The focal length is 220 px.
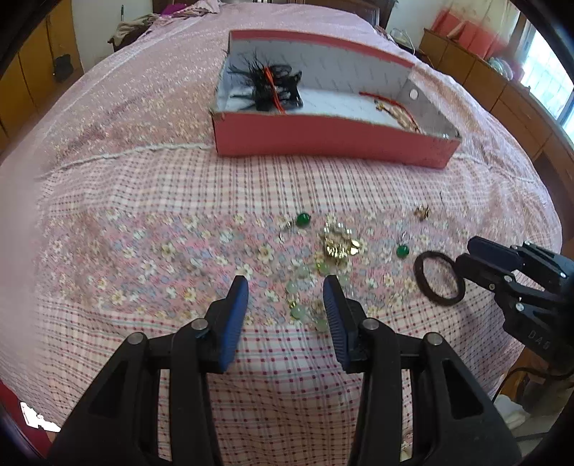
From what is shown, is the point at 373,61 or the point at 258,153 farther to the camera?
the point at 373,61

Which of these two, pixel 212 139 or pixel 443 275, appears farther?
pixel 212 139

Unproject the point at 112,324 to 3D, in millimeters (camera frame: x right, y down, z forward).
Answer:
(-107, 60, 98)

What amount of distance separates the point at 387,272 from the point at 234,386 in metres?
0.123

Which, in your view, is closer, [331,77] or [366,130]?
[366,130]

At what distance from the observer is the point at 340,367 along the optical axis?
0.107m

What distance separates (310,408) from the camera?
9.1 centimetres

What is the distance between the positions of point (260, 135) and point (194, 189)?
0.223ft

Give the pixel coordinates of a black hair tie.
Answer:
(438,283)

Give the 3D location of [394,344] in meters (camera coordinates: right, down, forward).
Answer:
(0.038, 0.040, 0.062)

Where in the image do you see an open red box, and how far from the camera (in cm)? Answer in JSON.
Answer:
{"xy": [334, 142], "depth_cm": 17.5}

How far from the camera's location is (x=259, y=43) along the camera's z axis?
204mm

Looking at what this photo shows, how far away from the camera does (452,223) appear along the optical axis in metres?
0.173

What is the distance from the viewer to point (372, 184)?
180 millimetres

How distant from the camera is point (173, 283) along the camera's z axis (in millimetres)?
123

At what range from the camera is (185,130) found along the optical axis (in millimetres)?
194

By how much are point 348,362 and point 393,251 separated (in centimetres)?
11.2

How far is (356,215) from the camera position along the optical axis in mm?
163

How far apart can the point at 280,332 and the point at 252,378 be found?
32mm
